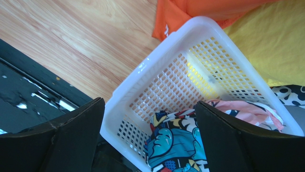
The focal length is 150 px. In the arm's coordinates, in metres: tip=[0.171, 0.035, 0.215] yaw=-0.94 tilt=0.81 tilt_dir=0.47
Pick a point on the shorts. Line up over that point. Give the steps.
Shorts: at (175, 143)
Going straight down, the gripper lands at: (137, 87)
Gap right in the picture ≈ 0.053 m
Gap up in the picture ≈ -0.081 m
Picture right, in the arm's axes = (cos(yaw), sin(yaw)) = (cos(-0.94), sin(-0.94)) = (0.590, -0.808)
Picture up, in the arm's axes = (-sin(yaw), cos(yaw)) = (0.808, 0.590)
Move = gap right × picture right + gap up × picture up = 0.053 × (0.590, -0.808) + (-0.081) × (0.808, 0.590) = (-0.034, -0.091) m
New position = tip + move = (0.171, 0.035) + (-0.034, -0.091) = (0.137, -0.056) m
Distance to move = √((-0.034)² + (-0.091)²) = 0.097 m
Lined up before the move (within 0.02 m)? 0.097 ≥ 0.02, so no
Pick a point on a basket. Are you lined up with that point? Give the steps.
Basket: at (168, 44)
Going straight down, the gripper lands at: (137, 87)
Gap right in the picture ≈ 0.044 m
Gap up in the picture ≈ 0.073 m
Picture right, in the arm's axes = (cos(yaw), sin(yaw)) = (cos(-0.94), sin(-0.94)) = (0.590, -0.808)
Picture up, in the arm's axes = (-sin(yaw), cos(yaw)) = (0.808, 0.590)
Move = gap right × picture right + gap up × picture up = 0.044 × (0.590, -0.808) + 0.073 × (0.808, 0.590) = (0.085, 0.008) m
New position = tip + move = (0.171, 0.035) + (0.085, 0.008) = (0.256, 0.043) m
Distance to move = √(0.085² + 0.008²) = 0.085 m
Lined up (within 0.02 m)? 0.085 ≥ 0.02, so no
